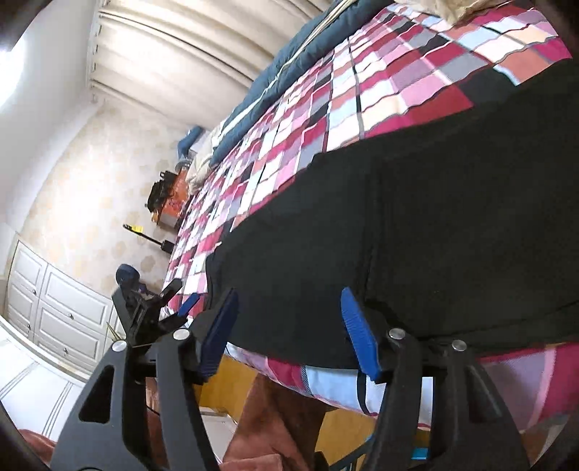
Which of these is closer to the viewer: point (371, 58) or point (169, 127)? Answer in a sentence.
Pretty sure it's point (371, 58).
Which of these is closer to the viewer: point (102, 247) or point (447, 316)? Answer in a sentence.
Pretty sure it's point (447, 316).
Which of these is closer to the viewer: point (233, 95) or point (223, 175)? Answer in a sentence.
Pretty sure it's point (223, 175).
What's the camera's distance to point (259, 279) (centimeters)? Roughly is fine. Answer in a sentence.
I'd estimate 27 centimetres.
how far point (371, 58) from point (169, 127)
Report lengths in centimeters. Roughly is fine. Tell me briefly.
Roughly 262 centimetres.
